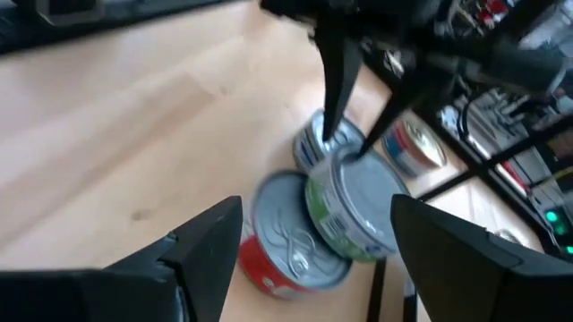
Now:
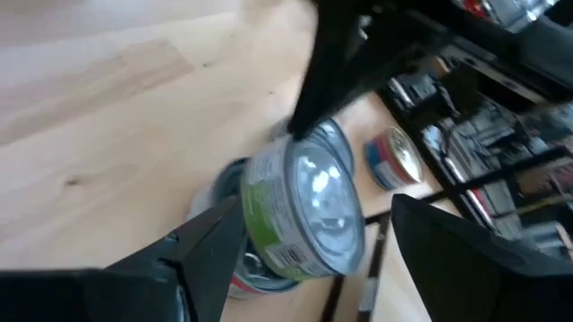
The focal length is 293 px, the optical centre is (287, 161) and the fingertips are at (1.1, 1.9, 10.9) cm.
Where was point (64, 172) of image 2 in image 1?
[129, 210]
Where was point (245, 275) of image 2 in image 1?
[295, 276]
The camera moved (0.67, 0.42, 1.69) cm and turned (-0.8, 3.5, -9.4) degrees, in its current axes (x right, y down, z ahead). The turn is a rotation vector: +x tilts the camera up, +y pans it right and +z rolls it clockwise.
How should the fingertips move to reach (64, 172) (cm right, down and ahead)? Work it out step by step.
In image 1: (129, 210)
Lens distortion: small
Without the rotation = (129, 210) rotated by (0.8, -3.5, 9.4) degrees = (100, 179)
Disparity in x = 100 - 64 = 36 px
Pixels from centre = 100 - 287 = -187 px
Depth = (focal length × move right - pixels from centre × move ahead) / disparity = (293 × 0.67 - (-187) × 1.69) / 36 = (196.31 - (-316.03)) / 36 = 512.34 / 36 = 14.2 cm
Right of the camera = (x - centre x) × depth / focal length = (64 - 287) × 14.2 / 293 = -10.8 cm
Down from the camera = (y - centre y) × depth / focal length = (172 - 161) × 14.2 / 293 = 0.5 cm
Offset = (right, down, depth) - fingertips = (-10.8, 0.5, 14.2) - (1.1, 1.9, 10.9) = (-11.9, -1.4, 3.3) cm
Would closing now pinch that exact spot? no
